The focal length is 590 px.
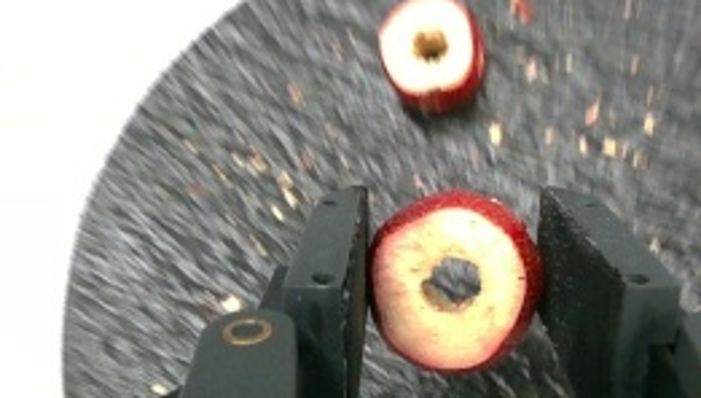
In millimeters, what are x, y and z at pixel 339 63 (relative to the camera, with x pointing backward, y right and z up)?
(-183, -3, 43)

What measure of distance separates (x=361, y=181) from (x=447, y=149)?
27 millimetres

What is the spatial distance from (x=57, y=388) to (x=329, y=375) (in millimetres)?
159

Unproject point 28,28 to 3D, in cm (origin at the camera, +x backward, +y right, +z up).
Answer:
(-25.3, -13.3, 7.1)

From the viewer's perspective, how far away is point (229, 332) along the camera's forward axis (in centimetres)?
6.7

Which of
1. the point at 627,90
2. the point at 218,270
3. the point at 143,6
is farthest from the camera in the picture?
the point at 143,6

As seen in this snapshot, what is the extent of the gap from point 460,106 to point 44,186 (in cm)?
15.7

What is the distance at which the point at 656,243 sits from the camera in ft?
0.462

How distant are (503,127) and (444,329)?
0.084 metres

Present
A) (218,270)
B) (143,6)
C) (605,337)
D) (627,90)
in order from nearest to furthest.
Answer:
(605,337), (627,90), (218,270), (143,6)

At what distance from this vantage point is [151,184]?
18.7cm

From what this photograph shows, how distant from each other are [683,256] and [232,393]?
122 millimetres

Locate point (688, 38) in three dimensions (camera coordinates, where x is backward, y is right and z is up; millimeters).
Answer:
(-144, 89, 42)

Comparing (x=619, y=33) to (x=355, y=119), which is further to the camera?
(x=355, y=119)

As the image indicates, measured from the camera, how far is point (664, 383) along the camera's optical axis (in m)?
0.065

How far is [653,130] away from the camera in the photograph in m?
0.146

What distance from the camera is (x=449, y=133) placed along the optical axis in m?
0.169

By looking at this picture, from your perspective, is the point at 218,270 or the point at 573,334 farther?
the point at 218,270

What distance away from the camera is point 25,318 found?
0.211 metres

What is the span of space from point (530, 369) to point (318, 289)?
94 mm

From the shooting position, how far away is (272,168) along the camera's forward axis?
18.3cm

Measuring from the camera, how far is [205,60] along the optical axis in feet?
0.627

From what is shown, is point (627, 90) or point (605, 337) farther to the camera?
point (627, 90)
